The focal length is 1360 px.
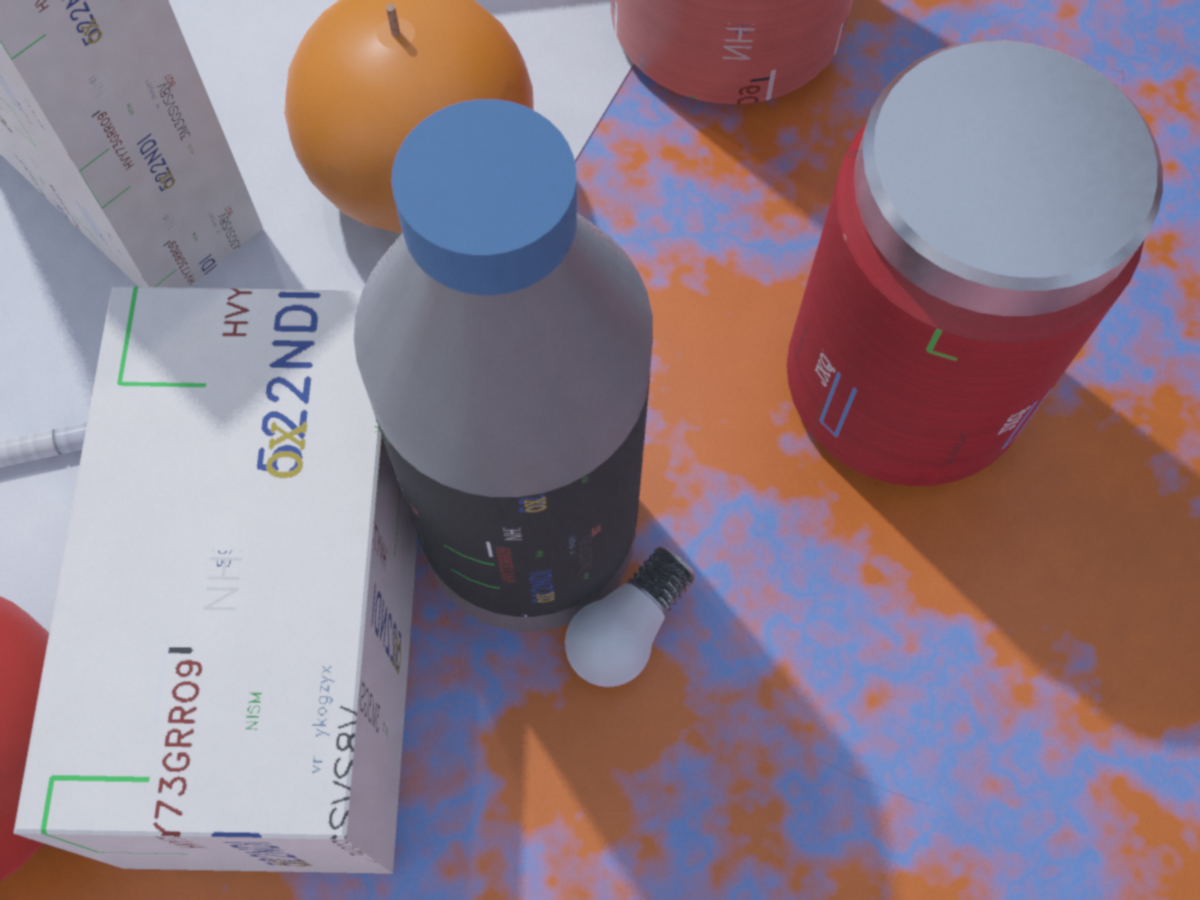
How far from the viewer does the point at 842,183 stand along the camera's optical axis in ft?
1.026

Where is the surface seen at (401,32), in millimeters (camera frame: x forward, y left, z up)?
(363, 53, 111)

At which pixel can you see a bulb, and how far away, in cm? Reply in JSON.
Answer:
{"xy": [626, 621], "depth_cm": 34.7}

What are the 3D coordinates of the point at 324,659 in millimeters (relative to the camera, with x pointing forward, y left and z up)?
(291, 59, -45)

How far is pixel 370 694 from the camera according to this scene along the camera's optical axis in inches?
11.96

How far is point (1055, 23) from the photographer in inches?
17.65

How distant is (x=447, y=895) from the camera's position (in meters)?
0.341

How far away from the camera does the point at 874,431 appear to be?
1.164 feet

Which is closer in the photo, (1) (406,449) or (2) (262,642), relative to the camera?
(1) (406,449)

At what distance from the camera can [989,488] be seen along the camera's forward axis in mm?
385

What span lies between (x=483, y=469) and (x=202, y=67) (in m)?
0.244

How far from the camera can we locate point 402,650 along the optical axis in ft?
1.154

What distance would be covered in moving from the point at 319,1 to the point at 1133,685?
32.8 centimetres

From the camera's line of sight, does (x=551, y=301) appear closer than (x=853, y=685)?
Yes

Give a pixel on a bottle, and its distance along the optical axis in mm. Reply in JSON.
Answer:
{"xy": [508, 368], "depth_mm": 242}

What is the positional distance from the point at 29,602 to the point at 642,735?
17.0cm

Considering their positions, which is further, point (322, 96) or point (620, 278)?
point (322, 96)

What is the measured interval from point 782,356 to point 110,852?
0.732 ft

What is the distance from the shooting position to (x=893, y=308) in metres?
0.303
